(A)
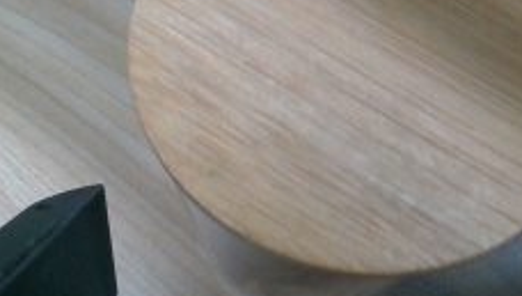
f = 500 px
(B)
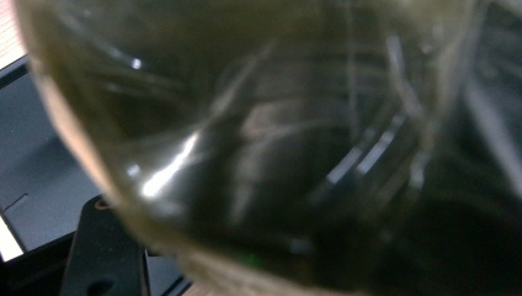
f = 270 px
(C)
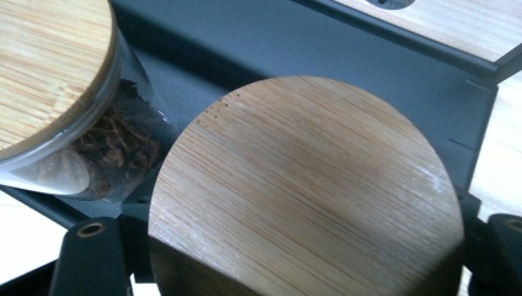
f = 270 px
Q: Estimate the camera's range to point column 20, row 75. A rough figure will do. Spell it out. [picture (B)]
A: nineteen centimetres
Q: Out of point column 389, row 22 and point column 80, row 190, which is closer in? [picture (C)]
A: point column 80, row 190
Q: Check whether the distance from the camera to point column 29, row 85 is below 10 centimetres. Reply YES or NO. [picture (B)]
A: NO
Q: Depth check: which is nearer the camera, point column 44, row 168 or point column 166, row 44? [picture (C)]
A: point column 44, row 168
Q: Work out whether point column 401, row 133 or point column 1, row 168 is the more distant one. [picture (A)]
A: point column 1, row 168
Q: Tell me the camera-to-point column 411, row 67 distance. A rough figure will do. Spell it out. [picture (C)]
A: seventeen centimetres
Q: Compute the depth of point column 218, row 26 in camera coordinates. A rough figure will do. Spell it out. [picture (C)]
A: eighteen centimetres
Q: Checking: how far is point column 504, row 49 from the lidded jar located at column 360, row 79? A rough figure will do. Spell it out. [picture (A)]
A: two centimetres
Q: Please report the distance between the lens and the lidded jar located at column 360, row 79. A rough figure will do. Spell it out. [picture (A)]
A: seven centimetres
